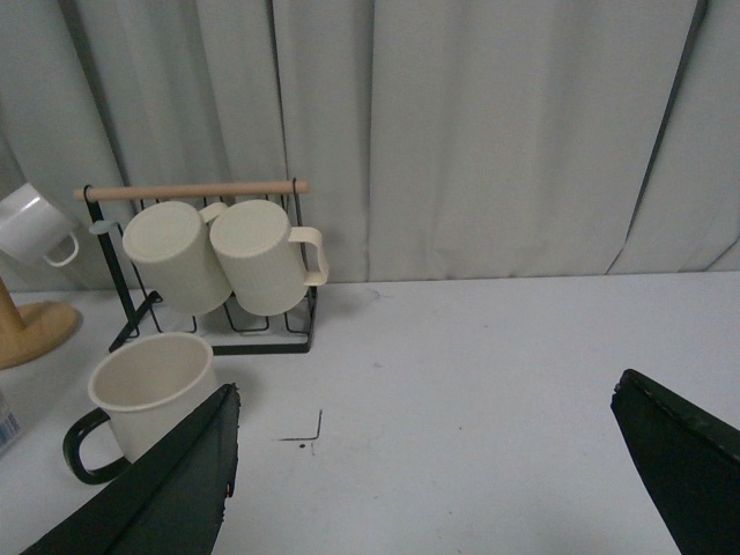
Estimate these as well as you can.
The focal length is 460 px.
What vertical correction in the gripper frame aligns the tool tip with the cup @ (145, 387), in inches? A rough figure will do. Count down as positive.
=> 9
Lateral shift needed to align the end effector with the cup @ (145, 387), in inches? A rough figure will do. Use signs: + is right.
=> -8
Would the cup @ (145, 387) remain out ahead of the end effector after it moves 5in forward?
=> yep
